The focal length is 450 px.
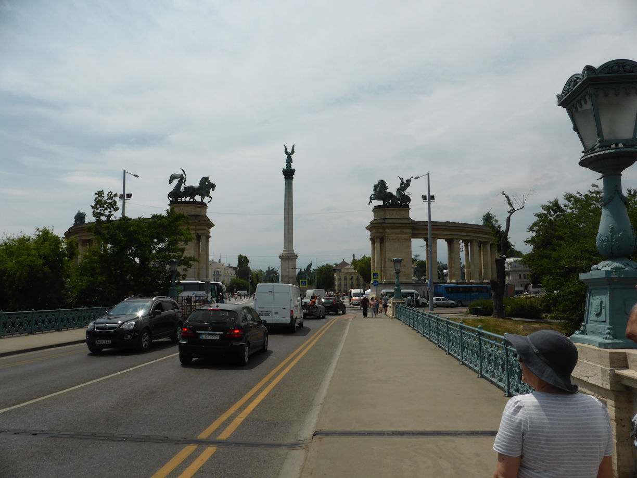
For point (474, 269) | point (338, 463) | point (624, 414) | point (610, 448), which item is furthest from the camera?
point (474, 269)

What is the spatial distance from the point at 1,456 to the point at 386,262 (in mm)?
60478

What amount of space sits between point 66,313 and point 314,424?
743 inches

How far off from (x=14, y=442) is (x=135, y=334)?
8.64 m

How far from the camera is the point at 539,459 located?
86.8 inches

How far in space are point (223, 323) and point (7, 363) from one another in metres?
6.17

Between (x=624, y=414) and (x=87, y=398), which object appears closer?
(x=624, y=414)

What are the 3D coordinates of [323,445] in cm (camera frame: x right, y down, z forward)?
(6, 243, 531)

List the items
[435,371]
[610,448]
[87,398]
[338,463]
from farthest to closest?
[435,371] → [87,398] → [338,463] → [610,448]

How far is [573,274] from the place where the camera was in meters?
21.9

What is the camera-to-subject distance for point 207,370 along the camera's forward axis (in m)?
11.1

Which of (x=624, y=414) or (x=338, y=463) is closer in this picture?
(x=624, y=414)

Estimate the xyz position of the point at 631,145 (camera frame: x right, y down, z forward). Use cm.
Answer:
(279, -84, 402)

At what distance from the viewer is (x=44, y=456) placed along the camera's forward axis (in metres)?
5.11

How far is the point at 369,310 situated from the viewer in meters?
51.0

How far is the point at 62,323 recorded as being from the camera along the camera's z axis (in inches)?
820

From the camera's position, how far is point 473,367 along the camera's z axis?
32.8 feet

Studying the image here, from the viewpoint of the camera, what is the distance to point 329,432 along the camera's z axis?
19.0 feet

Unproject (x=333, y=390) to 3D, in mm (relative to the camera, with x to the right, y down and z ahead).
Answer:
(282, 2784, 8273)

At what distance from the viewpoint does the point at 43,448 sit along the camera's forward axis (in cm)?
537

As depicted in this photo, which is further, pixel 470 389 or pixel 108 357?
pixel 108 357

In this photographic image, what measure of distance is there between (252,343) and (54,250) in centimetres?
1934

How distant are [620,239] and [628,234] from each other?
119 mm
